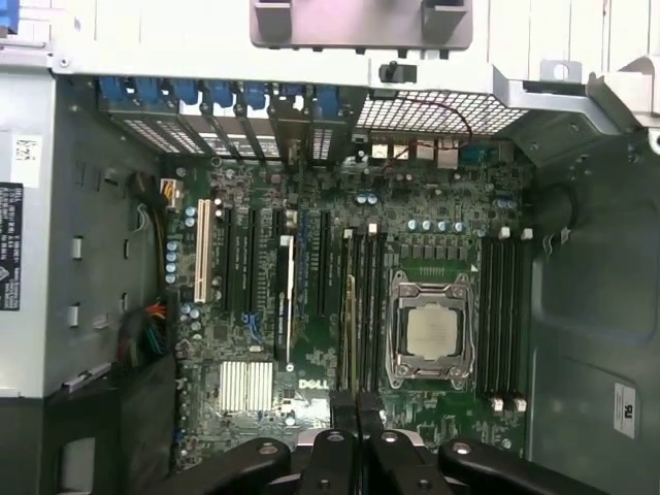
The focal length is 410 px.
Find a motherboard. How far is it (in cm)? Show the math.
Location: (369, 272)
Opposite edges: (179, 311), (523, 296)
Size in the image = sqrt((523 - 179)**2 + (311 - 296)**2) = 344 px
Actual size ~ 29.9 cm
Distance = focal length * actual size / size in the image = 410 * 29.9 / 344 = 35.6 cm
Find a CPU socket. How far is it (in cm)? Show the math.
Location: (429, 345)
Opposite edges: (430, 284), (430, 378)
Size in the image = 378 - 284 = 94 px
Actual size ~ 8.3 cm
Distance = focal length * actual size / size in the image = 410 * 8.3 / 94 = 36.2 cm
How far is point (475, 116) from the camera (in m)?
0.28
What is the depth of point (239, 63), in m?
0.20
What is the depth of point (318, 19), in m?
0.37
